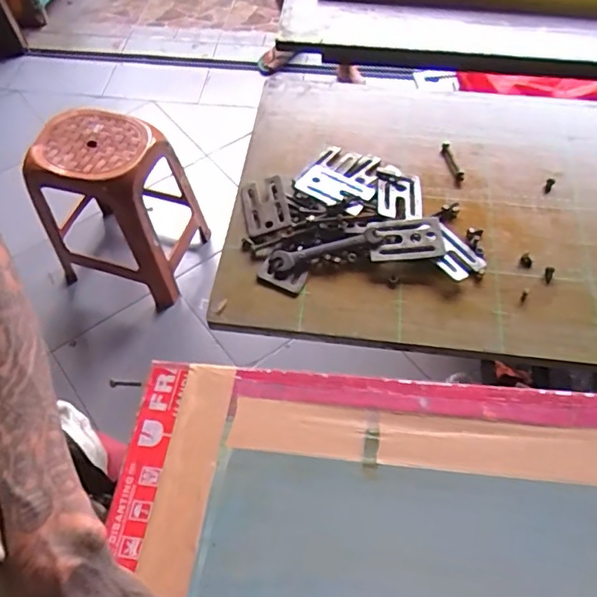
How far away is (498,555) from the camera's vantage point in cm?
41.2

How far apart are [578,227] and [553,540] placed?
1.120ft

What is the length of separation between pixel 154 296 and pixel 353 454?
47.58 inches

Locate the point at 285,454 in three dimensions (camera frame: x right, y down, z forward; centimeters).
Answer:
(-1.1, 13.7, 47.8)

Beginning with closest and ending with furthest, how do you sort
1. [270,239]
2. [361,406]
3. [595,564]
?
1. [595,564]
2. [361,406]
3. [270,239]

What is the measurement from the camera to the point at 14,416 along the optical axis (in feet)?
1.163

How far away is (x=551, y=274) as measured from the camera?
565 millimetres

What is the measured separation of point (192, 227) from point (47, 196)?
0.425 metres

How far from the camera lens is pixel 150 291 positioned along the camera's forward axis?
158.4cm

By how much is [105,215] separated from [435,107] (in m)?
1.317

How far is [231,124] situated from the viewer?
1962mm

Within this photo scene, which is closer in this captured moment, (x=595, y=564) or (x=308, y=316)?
(x=595, y=564)

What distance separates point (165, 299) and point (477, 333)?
1.174m

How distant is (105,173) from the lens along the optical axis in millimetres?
1333

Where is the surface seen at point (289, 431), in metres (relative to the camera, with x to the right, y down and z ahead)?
(-0.008, 0.120, 0.492)

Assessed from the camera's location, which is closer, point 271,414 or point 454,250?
point 271,414

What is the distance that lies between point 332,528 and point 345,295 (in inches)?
9.07

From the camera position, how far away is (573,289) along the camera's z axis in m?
0.557

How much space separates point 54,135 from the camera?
1.364 m

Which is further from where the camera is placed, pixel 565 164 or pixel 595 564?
pixel 565 164

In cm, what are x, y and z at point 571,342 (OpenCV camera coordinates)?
(26.2, 4.3, 52.2)

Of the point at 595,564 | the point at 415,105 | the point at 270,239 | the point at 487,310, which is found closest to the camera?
the point at 595,564

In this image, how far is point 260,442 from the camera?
487 mm
